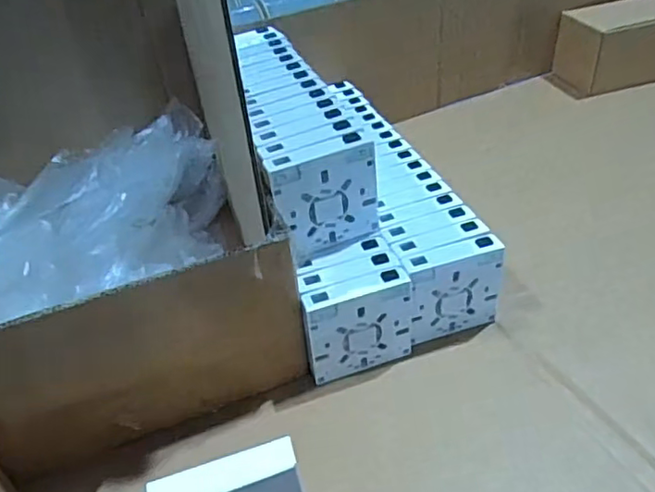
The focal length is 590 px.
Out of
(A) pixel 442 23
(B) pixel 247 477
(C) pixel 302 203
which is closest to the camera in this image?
(B) pixel 247 477

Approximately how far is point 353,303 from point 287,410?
10.0 cm

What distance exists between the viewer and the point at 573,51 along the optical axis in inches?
33.26

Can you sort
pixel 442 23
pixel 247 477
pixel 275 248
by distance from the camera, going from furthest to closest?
pixel 442 23, pixel 275 248, pixel 247 477

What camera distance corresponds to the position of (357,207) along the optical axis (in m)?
0.483

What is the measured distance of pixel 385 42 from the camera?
77.8 centimetres

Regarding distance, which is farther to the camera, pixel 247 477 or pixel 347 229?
pixel 347 229

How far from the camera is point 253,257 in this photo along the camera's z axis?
398 millimetres

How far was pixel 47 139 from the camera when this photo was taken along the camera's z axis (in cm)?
57.4

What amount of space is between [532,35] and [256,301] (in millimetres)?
658

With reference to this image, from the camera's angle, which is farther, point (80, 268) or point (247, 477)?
point (80, 268)

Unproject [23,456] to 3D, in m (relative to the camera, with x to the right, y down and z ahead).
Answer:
(-0.216, 0.150, 0.418)

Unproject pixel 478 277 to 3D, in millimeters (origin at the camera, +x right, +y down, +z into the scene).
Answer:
(126, 27, 491)

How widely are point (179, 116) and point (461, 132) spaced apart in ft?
1.245

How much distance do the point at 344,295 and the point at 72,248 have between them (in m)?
0.241

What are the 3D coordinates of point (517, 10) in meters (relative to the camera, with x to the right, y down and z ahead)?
(0.266, -0.330, 0.824)

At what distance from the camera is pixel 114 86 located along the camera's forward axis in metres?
0.587

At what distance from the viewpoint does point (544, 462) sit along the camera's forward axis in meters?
0.427

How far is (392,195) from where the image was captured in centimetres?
54.5

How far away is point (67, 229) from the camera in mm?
505

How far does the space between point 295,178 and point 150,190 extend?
0.552 ft

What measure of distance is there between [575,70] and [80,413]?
782 millimetres

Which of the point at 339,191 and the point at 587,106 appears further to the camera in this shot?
the point at 587,106
